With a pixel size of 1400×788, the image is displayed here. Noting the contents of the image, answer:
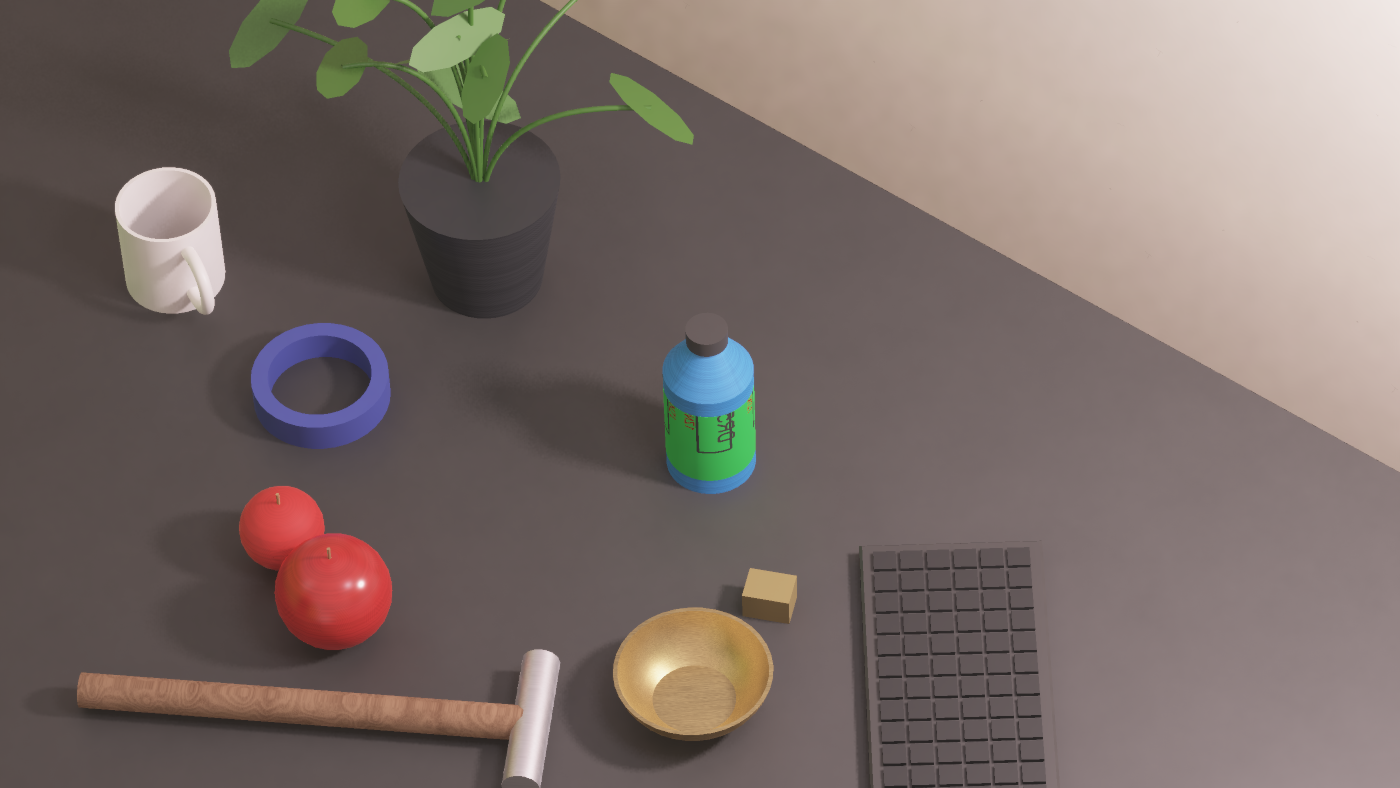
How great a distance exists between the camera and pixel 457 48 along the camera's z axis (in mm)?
3960

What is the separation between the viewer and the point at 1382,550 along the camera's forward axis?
4006 millimetres

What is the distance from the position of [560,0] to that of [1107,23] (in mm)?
624

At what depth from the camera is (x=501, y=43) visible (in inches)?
156.14

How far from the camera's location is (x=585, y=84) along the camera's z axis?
4320 millimetres

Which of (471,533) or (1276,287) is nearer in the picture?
(471,533)

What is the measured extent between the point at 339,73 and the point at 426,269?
23.4cm

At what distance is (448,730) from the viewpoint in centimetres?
390.4

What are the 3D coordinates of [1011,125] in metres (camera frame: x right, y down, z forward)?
(0.242, -0.209, 4.384)

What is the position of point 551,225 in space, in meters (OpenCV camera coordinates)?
(-0.109, -0.124, 4.131)

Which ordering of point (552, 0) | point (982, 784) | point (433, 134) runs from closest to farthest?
point (982, 784), point (433, 134), point (552, 0)

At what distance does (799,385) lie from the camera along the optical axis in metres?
4.119

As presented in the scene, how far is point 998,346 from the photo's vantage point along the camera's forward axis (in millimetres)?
4139

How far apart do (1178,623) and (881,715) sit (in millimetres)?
230

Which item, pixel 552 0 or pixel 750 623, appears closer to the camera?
pixel 750 623

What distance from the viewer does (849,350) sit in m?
4.140

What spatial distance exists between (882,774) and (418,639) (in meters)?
0.352

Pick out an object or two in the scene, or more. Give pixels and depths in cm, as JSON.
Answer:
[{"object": "bottle", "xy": [709, 408], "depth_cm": 398.2}, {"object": "hammer", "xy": [355, 709], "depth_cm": 390.7}]
